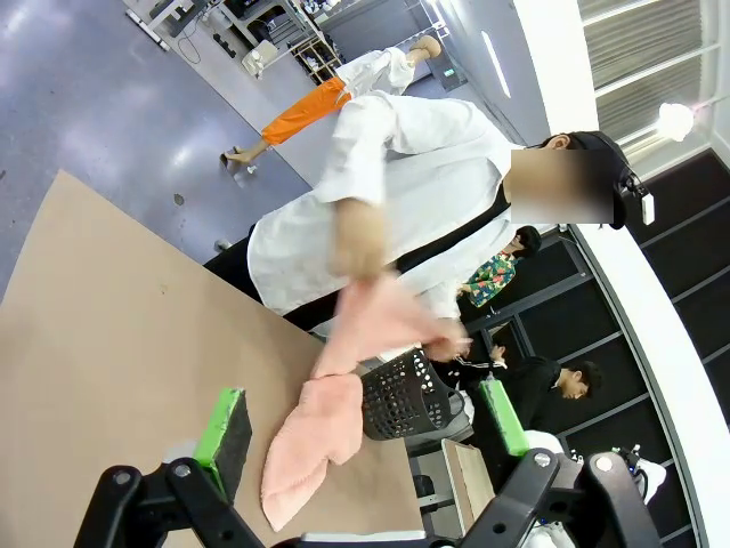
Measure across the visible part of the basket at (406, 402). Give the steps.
Real span ~ 20.9 cm
Opposite edges: (385, 363), (422, 432)
Span in pixels = sqrt((422 - 385)**2 + (432 - 363)**2) = 78 px
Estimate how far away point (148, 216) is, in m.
1.87
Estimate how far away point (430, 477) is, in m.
2.55
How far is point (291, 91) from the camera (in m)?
5.02
